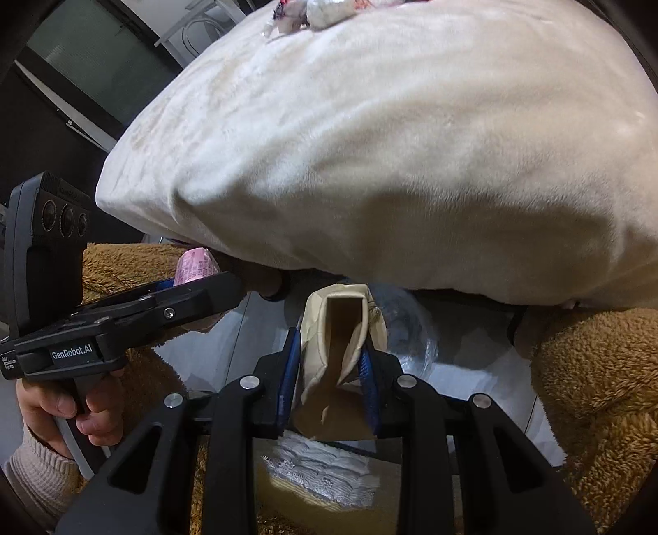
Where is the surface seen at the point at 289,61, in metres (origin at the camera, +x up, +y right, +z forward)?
(0.191, -0.032, 0.167)

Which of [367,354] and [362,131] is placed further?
[362,131]

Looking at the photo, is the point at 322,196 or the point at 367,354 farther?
the point at 322,196

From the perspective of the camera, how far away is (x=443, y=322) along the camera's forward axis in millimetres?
479

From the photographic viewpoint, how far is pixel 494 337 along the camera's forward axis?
0.42 meters

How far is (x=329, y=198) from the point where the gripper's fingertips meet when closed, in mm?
87

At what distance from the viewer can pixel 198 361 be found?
2.356 ft

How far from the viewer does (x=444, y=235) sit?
5.81 inches

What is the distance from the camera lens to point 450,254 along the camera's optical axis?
164mm

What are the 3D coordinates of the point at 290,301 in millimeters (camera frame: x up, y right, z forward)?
(-74, -89, 644)

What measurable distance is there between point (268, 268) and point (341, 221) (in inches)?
15.35

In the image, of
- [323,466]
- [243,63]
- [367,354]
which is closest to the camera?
[367,354]

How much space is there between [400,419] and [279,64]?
26.9 centimetres

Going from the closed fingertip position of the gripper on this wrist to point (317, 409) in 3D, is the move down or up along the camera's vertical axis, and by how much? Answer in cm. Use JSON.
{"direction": "down", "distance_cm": 2.2}

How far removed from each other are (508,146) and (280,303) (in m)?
0.62

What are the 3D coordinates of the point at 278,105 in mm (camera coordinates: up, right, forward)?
(130, -37, 163)

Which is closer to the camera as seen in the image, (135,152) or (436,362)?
(135,152)

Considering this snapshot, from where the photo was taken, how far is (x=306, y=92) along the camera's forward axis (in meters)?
0.15

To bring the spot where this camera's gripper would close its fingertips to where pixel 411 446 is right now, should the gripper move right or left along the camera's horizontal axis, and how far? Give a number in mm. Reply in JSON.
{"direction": "right", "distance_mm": 21}

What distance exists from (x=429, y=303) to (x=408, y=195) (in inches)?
16.71

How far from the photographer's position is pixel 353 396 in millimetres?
100

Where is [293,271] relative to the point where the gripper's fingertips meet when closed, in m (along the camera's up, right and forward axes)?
(0.041, -0.086, 0.534)

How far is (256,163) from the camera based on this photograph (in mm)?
162

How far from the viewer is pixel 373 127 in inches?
4.84

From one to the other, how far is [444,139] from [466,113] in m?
0.02

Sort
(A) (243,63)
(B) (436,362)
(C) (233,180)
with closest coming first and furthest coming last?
(C) (233,180)
(A) (243,63)
(B) (436,362)

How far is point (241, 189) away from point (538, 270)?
231 mm
